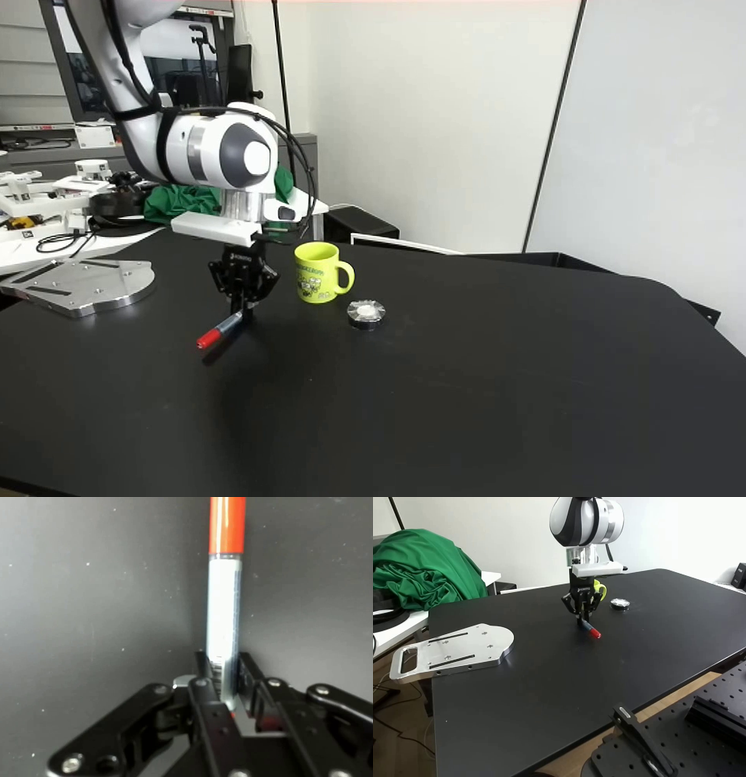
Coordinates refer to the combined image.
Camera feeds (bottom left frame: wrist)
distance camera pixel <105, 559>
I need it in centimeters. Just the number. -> 17.4
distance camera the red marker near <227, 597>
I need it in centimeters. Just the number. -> 15.4
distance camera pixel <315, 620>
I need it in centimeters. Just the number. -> 18.7
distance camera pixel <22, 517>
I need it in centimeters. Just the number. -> 16.9
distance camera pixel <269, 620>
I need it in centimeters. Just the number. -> 18.5
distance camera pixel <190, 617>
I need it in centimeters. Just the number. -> 18.1
